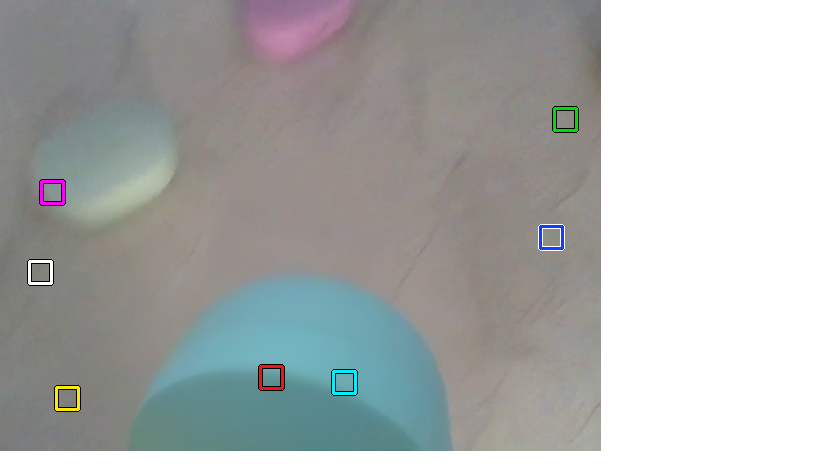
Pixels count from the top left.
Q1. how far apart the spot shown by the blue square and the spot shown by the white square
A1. 0.21m

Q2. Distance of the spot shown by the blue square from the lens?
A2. 0.25m

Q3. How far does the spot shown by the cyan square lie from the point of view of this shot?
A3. 0.06m

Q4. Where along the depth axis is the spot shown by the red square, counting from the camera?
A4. 0.06m

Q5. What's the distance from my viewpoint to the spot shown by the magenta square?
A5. 0.23m

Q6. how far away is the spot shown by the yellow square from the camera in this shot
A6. 0.22m

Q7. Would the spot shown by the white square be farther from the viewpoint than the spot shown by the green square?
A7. Nope

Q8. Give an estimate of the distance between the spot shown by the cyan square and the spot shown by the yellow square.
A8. 0.19m

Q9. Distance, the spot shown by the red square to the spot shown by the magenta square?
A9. 0.20m

